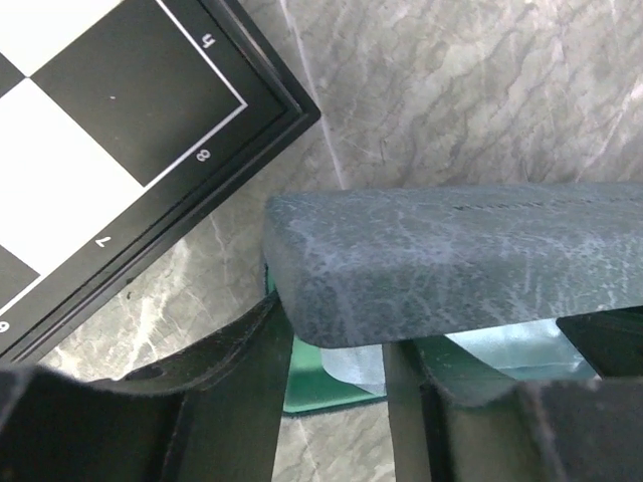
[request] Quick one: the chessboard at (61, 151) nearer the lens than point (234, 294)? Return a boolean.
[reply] true
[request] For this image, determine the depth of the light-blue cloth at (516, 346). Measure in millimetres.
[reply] About 178 millimetres from the camera.
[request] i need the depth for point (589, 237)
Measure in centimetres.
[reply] Around 8.5 centimetres.
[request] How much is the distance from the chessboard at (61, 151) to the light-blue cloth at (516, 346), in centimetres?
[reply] Somewhere around 17.5 centimetres.
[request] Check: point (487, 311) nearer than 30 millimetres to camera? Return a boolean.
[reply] false
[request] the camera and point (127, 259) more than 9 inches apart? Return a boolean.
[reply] false
